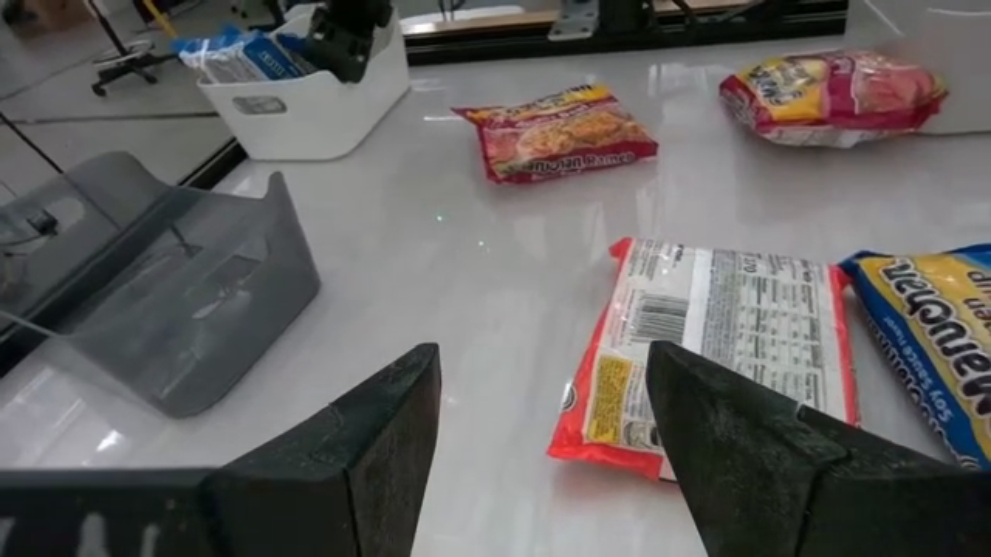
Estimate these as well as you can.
Q1. Before grasping the blue packet located at (x=923, y=293), does the gripper need to go left?
[A] No
[B] Yes
A1. A

Q2. Before grasping the chicken packet located at (x=559, y=136), does the gripper need to go left?
[A] Yes
[B] No
A2. B

Q3. How far in front of the end effector tip, along its axis, is the chicken packet located at (x=559, y=136)?
[A] 190 mm
[B] 455 mm
[C] 294 mm
A3. C

Q4. how much further forward from the fingertips to the blue packet located at (x=923, y=293)
[A] 163 mm
[B] 106 mm
A4. B

